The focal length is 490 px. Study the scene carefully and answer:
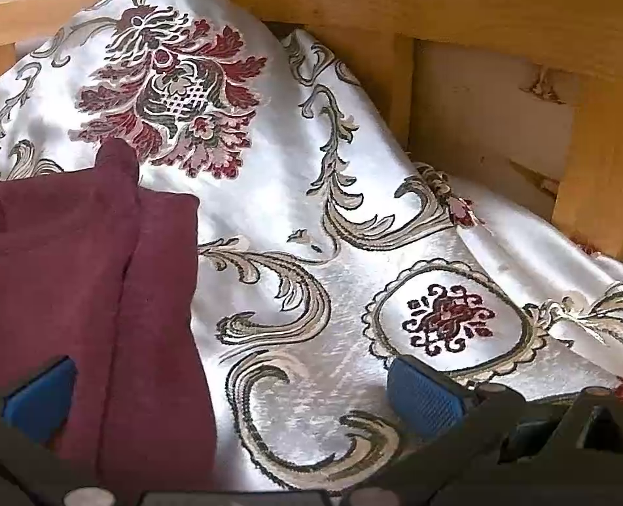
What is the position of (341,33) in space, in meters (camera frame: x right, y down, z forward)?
(0.028, -0.174, 0.361)

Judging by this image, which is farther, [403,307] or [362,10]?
[362,10]

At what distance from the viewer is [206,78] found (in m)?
0.348

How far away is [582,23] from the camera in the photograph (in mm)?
200

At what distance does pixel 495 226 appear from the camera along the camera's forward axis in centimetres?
26.2

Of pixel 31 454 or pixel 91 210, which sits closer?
pixel 31 454

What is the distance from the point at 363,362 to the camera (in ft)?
0.587

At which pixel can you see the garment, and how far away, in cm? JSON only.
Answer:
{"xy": [70, 285], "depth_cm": 20.0}

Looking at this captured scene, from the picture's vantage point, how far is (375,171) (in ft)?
0.936

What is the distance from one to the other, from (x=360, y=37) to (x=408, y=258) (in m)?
0.204

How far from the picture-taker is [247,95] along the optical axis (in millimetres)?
358

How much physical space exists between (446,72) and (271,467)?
0.923 feet

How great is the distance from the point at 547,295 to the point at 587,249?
0.040m

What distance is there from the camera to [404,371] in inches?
5.23

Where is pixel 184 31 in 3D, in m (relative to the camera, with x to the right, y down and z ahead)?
(-0.101, -0.186, 0.366)

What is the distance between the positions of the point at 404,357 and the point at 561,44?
192 millimetres

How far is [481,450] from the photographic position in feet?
0.238
